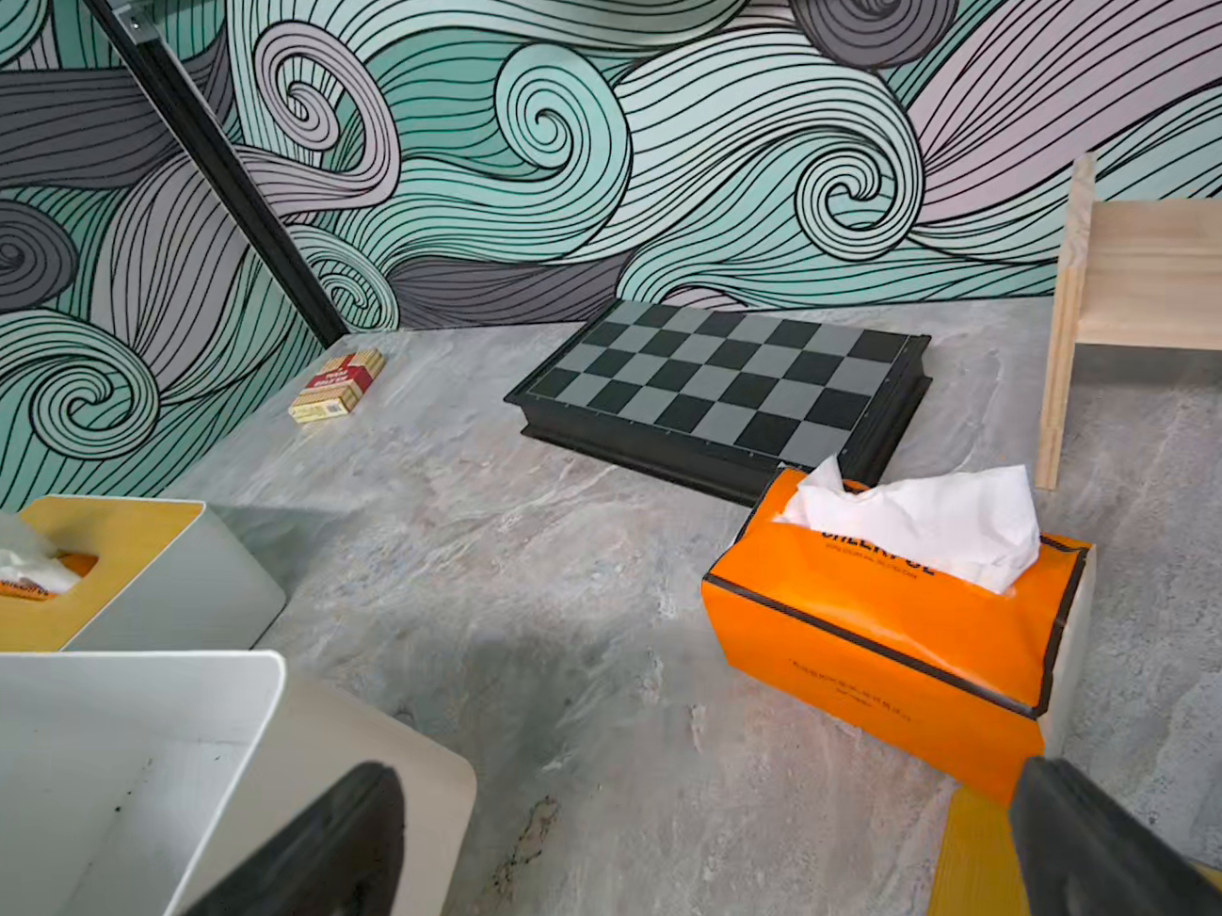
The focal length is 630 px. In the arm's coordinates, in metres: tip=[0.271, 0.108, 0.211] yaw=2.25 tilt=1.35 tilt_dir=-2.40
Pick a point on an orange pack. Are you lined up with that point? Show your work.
Orange pack: at (943, 666)
Spot straight below the gripper: below the image
Offset right in the image: about 0.058 m
Offset up in the image: about 0.093 m
Image right, in the arm's axes = (cos(yaw), sin(yaw)) = (cos(2.25), sin(2.25)) = (-0.628, 0.778)
Image up, in the arm's axes = (-sin(yaw), cos(yaw)) = (-0.778, -0.628)
Move = offset right * image right + offset up * image up = 0.058 * (-0.628, 0.778) + 0.093 * (-0.778, -0.628) = (-0.109, -0.013) m
New position = tip + move = (0.271, 0.108) + (-0.109, -0.013) = (0.162, 0.095) m
Distance to move = sqrt((-0.109)^2 + (-0.013)^2) = 0.110 m
Lined up (within 0.02 m)? 0.110 >= 0.02, so no
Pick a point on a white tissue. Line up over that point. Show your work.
White tissue: at (956, 524)
Spot straight below the gripper: below the image
Offset right in the image: about 0.077 m
Offset up in the image: about 0.141 m
Image right, in the arm's axes = (cos(yaw), sin(yaw)) = (cos(2.25), sin(2.25)) = (-0.628, 0.778)
Image up, in the arm's axes = (-sin(yaw), cos(yaw)) = (-0.778, -0.628)
Move = offset right * image right + offset up * image up = 0.077 * (-0.628, 0.778) + 0.141 * (-0.778, -0.628) = (-0.158, -0.029) m
New position = tip + move = (0.271, 0.108) + (-0.158, -0.029) = (0.113, 0.079) m
Distance to move = sqrt((-0.158)^2 + (-0.029)^2) = 0.161 m
Lined up already (within 0.02 m)? 0.161 >= 0.02, so no
